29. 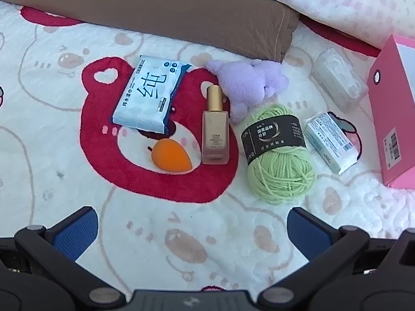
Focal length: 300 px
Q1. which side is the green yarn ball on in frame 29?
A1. right

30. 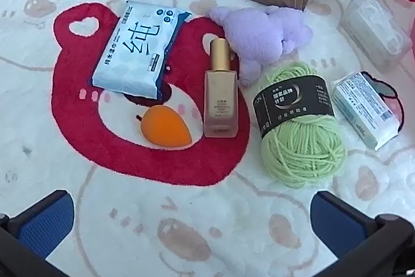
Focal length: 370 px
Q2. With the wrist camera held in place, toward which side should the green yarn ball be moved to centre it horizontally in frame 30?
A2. left

